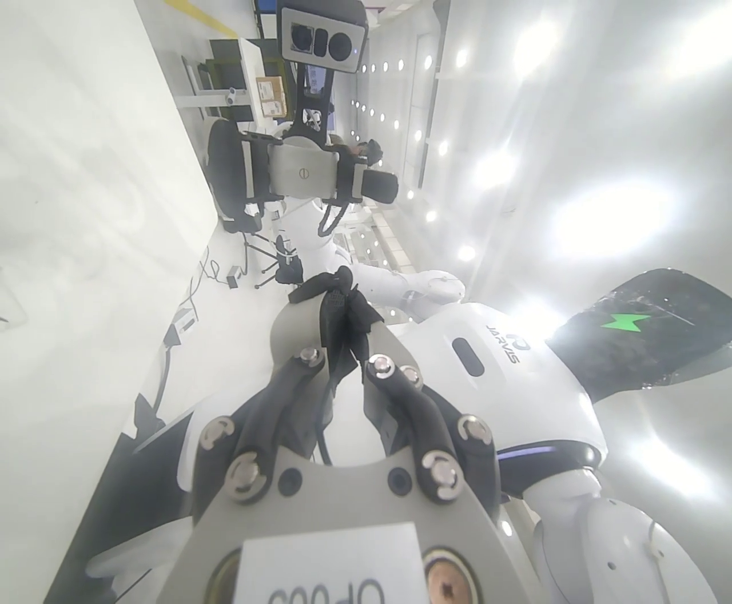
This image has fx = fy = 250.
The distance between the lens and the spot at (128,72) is 41.2 cm.
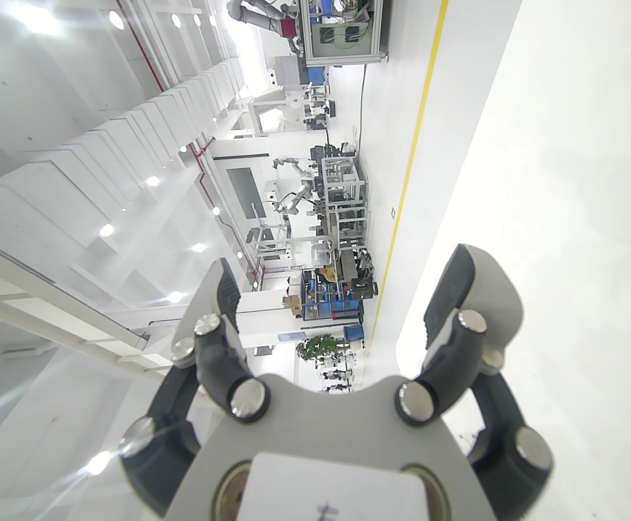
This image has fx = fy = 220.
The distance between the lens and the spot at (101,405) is 442.9 cm.
